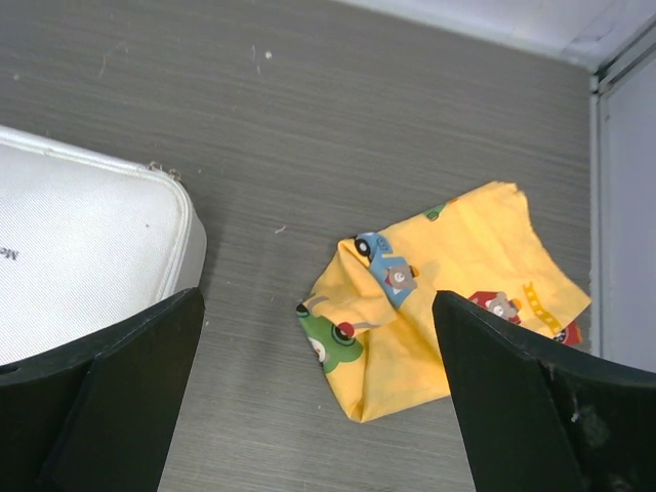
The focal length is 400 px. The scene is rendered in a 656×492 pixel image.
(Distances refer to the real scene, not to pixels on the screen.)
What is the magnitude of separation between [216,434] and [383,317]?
17.2cm

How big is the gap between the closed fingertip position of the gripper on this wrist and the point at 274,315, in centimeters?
23.2

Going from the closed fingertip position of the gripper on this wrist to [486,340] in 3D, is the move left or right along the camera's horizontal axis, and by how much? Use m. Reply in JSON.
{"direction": "right", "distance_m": 0.044}

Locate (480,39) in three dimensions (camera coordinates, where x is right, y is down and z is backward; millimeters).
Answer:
(199, -267, -504)

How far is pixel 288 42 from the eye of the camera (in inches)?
18.31

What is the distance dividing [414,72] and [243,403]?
1.336 ft

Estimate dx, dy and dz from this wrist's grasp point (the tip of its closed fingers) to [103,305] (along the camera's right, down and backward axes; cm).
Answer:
(-14.6, 1.9, -12.0)

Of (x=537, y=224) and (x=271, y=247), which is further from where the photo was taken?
(x=537, y=224)

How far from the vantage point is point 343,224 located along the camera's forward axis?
0.407 m

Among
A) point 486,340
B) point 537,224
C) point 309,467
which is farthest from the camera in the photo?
point 537,224

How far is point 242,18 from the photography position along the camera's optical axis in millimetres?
467

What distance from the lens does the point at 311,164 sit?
422 millimetres

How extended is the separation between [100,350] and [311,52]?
1.490 ft

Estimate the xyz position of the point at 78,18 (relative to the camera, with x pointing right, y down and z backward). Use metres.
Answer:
(-0.270, -0.256, -0.440)

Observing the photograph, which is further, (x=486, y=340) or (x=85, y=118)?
(x=85, y=118)

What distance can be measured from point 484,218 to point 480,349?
1.088 feet

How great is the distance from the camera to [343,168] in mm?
426

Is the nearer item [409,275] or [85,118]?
[409,275]

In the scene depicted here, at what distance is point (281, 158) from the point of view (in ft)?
1.379

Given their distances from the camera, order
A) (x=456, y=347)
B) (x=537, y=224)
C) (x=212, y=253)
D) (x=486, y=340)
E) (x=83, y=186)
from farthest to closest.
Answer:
1. (x=537, y=224)
2. (x=212, y=253)
3. (x=83, y=186)
4. (x=456, y=347)
5. (x=486, y=340)

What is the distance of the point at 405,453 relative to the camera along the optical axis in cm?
35.2

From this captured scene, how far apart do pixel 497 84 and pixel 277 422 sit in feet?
1.488

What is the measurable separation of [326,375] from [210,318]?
0.382ft

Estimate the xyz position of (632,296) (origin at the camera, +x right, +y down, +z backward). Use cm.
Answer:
(32.2, 4.8, -41.3)

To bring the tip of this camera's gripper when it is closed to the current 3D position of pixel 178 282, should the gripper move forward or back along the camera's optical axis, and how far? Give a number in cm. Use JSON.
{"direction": "forward", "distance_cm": 14.5}

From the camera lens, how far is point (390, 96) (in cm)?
46.0

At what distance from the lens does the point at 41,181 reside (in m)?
0.286
